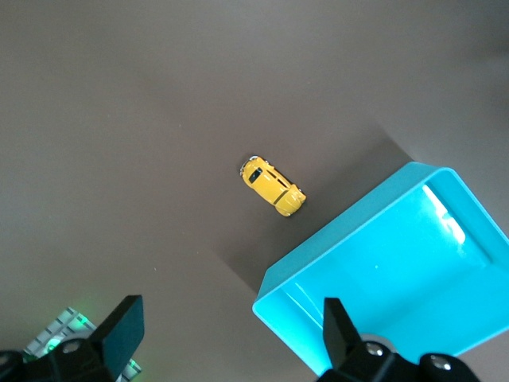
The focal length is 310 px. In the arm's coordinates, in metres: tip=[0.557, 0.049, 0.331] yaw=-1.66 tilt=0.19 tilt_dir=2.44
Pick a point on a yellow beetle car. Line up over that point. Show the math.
Yellow beetle car: pixel (260, 175)
Where the gripper would land: (268, 178)
Gap right in the image ≈ -0.012 m
Gap up in the image ≈ 0.004 m
Image right, in the arm's axes = (cos(yaw), sin(yaw)) = (cos(-1.66), sin(-1.66)) = (-0.089, -0.996)
Image up, in the arm's axes = (-sin(yaw), cos(yaw)) = (0.996, -0.089)
Move = gap right × image right + gap up × image up = -0.012 × (-0.089, -0.996) + 0.004 × (0.996, -0.089) = (0.005, 0.012) m
Target = tip + move = (0.557, 0.049) + (0.005, 0.012) = (0.562, 0.061) m
Length of the move = √(0.005² + 0.012²) = 0.013 m
Lined up before the move (within 0.02 m)? 0.013 < 0.02, so yes
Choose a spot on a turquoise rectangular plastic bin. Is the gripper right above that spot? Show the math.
Turquoise rectangular plastic bin: pixel (414, 258)
Where the gripper would land: (268, 178)
Gap right in the image ≈ 0.236 m
Gap up in the image ≈ -0.138 m
Image right, in the arm's axes = (cos(yaw), sin(yaw)) = (cos(-1.66), sin(-1.66)) = (-0.089, -0.996)
Image up, in the arm's axes = (-sin(yaw), cos(yaw)) = (0.996, -0.089)
Move = gap right × image right + gap up × image up = 0.236 × (-0.089, -0.996) + (-0.138) × (0.996, -0.089) = (-0.158, -0.223) m
Target = tip + move = (0.557, 0.049) + (-0.158, -0.223) = (0.399, -0.174) m
Length of the move = √((-0.158)² + (-0.223)²) = 0.273 m
Lined up (within 0.02 m)? 0.273 ≥ 0.02, so no
